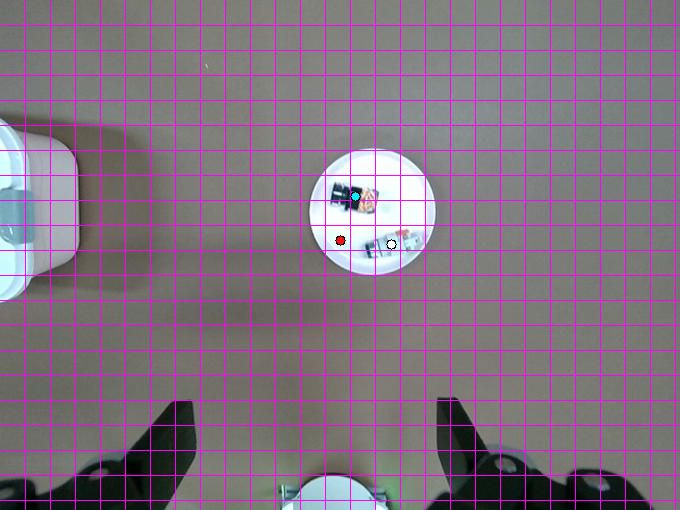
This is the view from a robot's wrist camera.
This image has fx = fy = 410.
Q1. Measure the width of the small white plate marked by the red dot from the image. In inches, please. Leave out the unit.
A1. 7.3

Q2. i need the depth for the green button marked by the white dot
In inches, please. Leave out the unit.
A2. 24.0

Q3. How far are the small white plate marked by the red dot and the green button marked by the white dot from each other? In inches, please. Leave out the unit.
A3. 3.1

